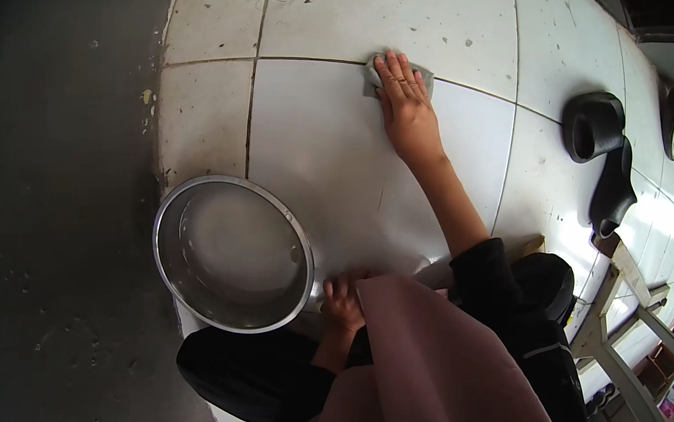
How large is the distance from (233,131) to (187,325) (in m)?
0.401

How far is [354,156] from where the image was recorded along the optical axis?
0.362 meters

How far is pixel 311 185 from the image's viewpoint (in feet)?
1.220

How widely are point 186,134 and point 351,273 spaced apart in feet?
1.066

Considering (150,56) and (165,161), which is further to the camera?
(165,161)

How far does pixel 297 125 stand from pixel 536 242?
0.457 meters

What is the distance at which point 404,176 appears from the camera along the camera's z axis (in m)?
0.378

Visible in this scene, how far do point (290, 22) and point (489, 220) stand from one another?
426mm

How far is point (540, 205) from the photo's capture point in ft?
1.261

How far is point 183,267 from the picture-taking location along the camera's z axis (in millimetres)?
350

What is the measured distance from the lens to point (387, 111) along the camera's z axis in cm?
32.5

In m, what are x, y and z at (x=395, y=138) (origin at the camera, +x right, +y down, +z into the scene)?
(0.073, -0.091, 0.323)

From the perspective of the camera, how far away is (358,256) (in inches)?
15.86

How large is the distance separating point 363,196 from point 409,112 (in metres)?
0.134

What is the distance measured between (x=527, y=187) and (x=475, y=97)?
17.8cm

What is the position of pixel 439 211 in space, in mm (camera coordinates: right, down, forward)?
(127, -1, 315)

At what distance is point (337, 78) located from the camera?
333mm

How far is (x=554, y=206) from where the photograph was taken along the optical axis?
38.5 centimetres

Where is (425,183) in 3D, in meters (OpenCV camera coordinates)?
(0.108, -0.034, 0.318)
